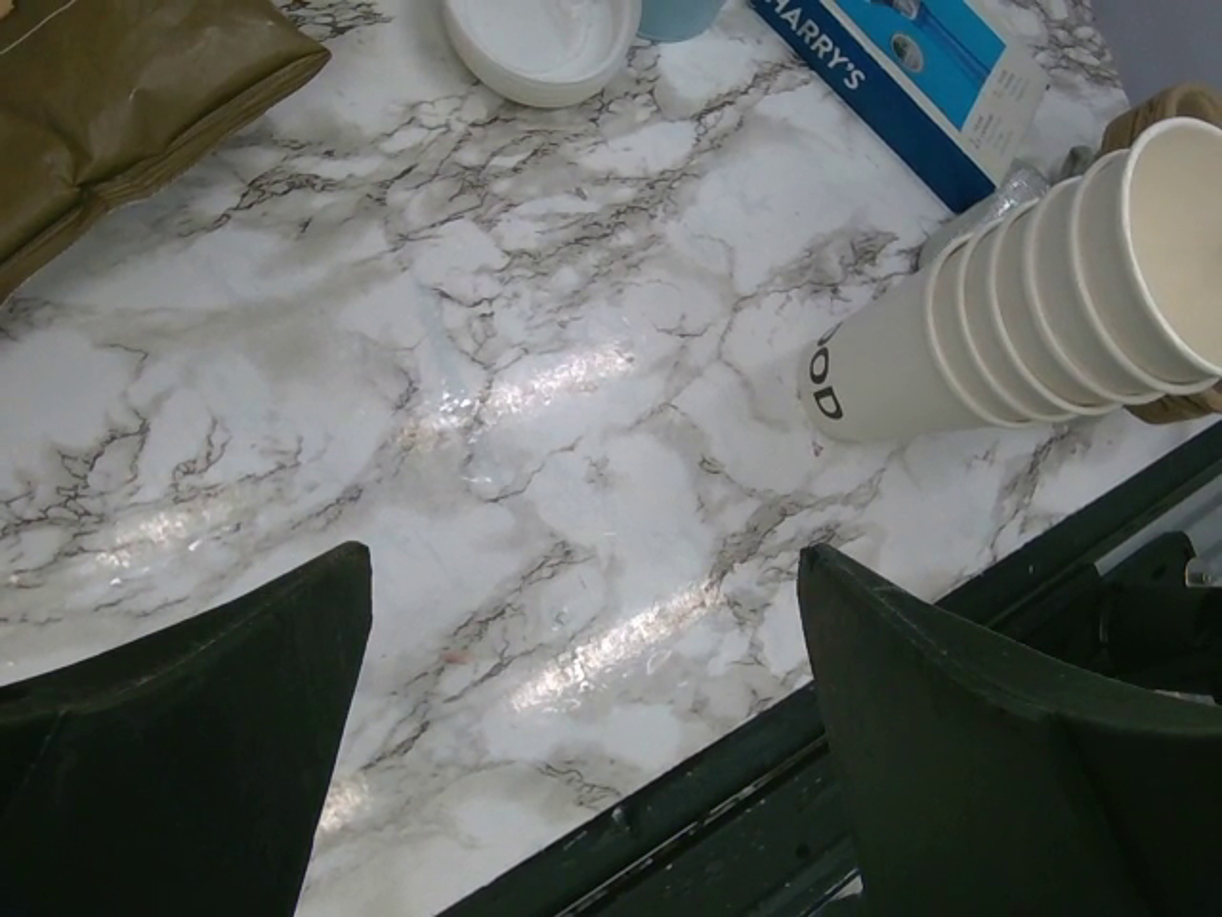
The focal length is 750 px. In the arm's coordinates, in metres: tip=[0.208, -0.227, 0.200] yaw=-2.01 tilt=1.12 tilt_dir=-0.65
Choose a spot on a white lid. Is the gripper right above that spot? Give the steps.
White lid: at (545, 52)
Spot straight below the gripper: (421, 592)
Gap right in the picture ≈ 0.038 m
Gap up in the picture ≈ 0.251 m
Picture right, in the arm's axes = (cos(yaw), sin(yaw)) = (cos(-2.01), sin(-2.01)) = (-0.425, -0.905)
Picture up, in the arm's axes = (-sin(yaw), cos(yaw)) = (0.905, -0.425)
Move = gap right · picture right + gap up · picture up = 0.038 · (-0.425, -0.905) + 0.251 · (0.905, -0.425) = (0.211, -0.141) m
Goal = tip + move = (0.208, -0.227) + (0.211, -0.141) = (0.419, -0.368) m
Distance to move = √(0.211² + (-0.141)²) = 0.254 m
Lined up (within 0.02 m)? 0.254 ≥ 0.02, so no
